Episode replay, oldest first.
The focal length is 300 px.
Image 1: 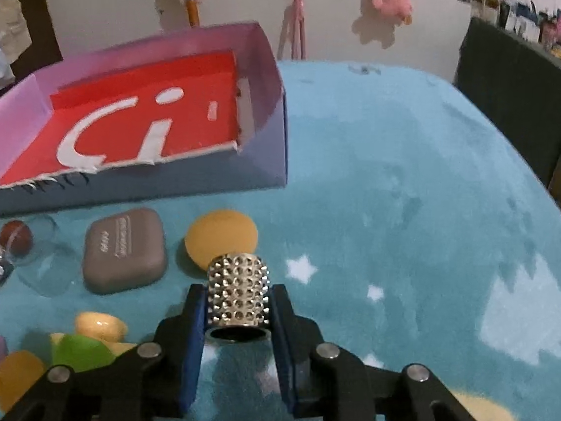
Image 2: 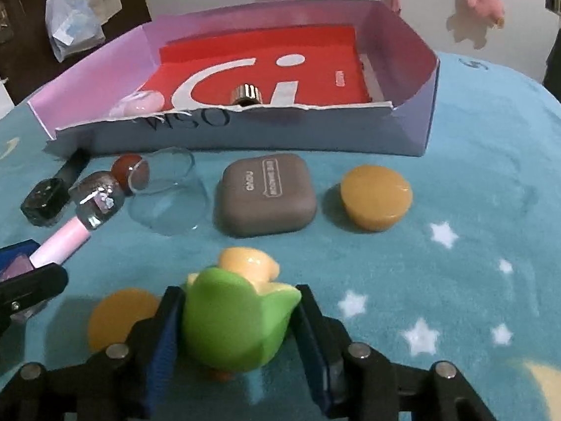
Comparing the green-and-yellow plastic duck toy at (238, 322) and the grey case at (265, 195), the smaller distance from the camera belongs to the green-and-yellow plastic duck toy.
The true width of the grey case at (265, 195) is 5.1 centimetres.
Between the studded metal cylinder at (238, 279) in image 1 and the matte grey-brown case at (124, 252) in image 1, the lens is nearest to the studded metal cylinder.
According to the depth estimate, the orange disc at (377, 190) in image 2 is 13.9 centimetres from the camera.
